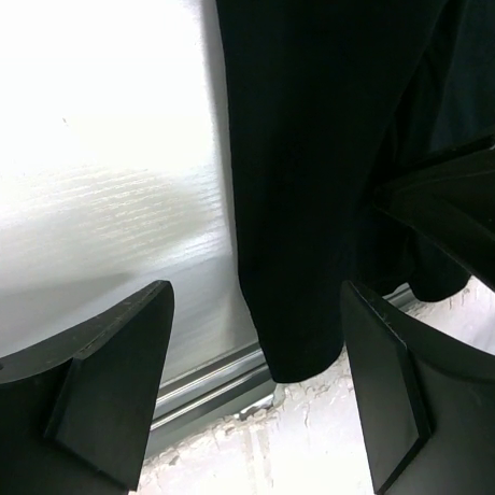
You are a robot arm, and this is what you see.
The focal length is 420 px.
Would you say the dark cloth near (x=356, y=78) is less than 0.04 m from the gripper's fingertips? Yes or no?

No

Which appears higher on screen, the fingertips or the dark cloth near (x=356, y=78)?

The dark cloth near (x=356, y=78)

